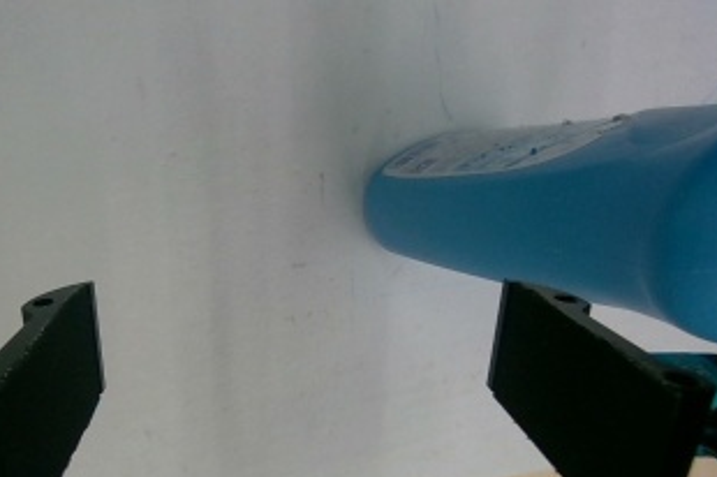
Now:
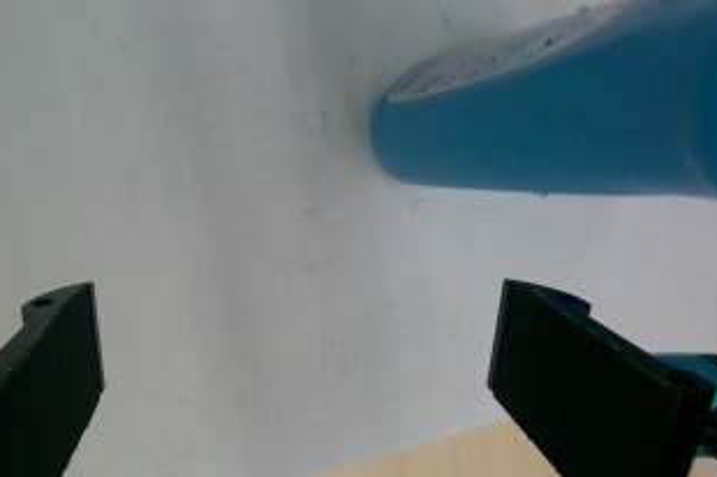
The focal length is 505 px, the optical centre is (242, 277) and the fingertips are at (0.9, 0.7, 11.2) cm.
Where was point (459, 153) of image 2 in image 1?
[442, 236]
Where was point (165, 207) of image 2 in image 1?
[159, 242]
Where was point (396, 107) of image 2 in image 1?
[390, 181]
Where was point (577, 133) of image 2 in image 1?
[550, 239]
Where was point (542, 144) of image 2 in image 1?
[518, 243]
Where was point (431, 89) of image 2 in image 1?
[424, 171]
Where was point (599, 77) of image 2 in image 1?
[574, 195]
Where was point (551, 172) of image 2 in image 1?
[524, 267]
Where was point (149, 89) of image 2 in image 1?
[160, 129]
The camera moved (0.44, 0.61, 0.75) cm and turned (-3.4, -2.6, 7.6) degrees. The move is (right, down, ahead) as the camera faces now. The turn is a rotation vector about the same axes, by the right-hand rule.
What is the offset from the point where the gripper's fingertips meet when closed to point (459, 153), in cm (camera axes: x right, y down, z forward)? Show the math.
Same point in image 1: (442, 236)
Lens distortion: small
With the camera's turn undone = (442, 236) rotated by (3.4, 2.6, -7.6) degrees = (461, 176)
Parallax in y = 176 - 153 = 23 px
Pixels from centre = 176 - 277 = -101 px
Depth = (focal length * move down - pixels from centre * move ahead) / parallax = (505 * 0.61 - (-101) * 0.75) / 23 = (308.05 - (-75.75)) / 23 = 383.8 / 23 = 16.7 cm
Right of the camera = (x - centre x) * depth / focal length = (459 - 242) * 16.7 / 505 = 7.2 cm
Down from the camera = (y - centre y) * depth / focal length = (153 - 277) * 16.7 / 505 = -4.1 cm
From the fingertips = (right, down, depth) - fingertips = (7.2, -4.1, 16.7) - (0.9, 0.7, 11.2) = (6.3, -4.8, 5.5) cm
Would closing now pinch that exact spot? no
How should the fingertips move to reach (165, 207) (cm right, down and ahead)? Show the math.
Same point in image 1: (159, 242)
Lens distortion: small
With the camera's turn undone = (159, 242) rotated by (3.4, 2.6, -7.6) degrees = (176, 222)
Parallax in y = 222 - 207 = 15 px
Pixels from centre = 222 - 277 = -55 px
Depth = (focal length * move down - pixels from centre * move ahead) / parallax = (505 * 0.61 - (-55) * 0.75) / 15 = (308.05 - (-41.25)) / 15 = 349.3 / 15 = 23.3 cm
Right of the camera = (x - centre x) * depth / focal length = (165 - 242) * 23.3 / 505 = -3.6 cm
Down from the camera = (y - centre y) * depth / focal length = (207 - 277) * 23.3 / 505 = -3.2 cm
From the fingertips = (right, down, depth) - fingertips = (-3.6, -3.2, 23.3) - (0.9, 0.7, 11.2) = (-4.5, -3.9, 12.1) cm
Would closing now pinch that exact spot? no
